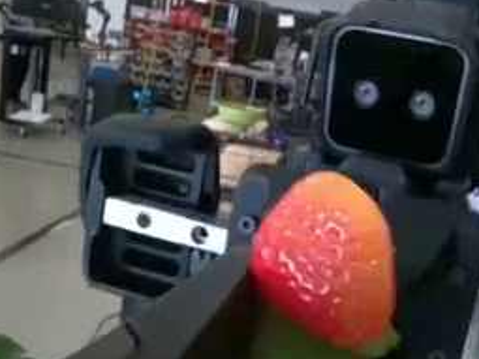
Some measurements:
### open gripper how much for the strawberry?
The width across the strawberry works out to 2.6cm.

